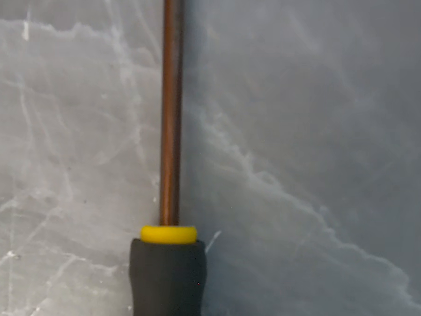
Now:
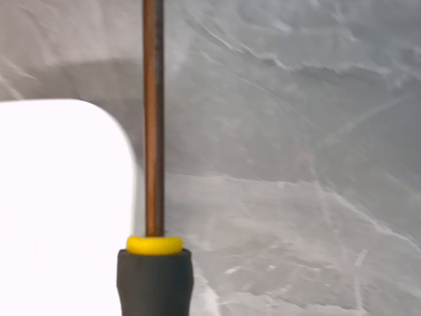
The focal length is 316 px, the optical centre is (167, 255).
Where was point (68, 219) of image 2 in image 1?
out of view
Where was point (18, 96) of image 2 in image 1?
out of view
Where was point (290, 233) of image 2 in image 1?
[50, 172]
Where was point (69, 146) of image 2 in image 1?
out of view
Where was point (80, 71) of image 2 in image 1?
out of view
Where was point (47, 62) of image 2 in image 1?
out of view
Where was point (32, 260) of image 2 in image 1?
out of view
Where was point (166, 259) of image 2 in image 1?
moved
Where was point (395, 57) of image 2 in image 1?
out of view
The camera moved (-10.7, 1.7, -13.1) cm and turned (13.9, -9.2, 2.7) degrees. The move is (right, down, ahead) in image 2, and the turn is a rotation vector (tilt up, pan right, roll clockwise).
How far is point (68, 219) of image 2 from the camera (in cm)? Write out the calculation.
In image 1: out of view, so can't triangulate
Depth by eye ≈ 27.1 cm
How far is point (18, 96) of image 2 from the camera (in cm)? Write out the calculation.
In image 1: out of view, so can't triangulate
Depth by eye ≈ 29.1 cm
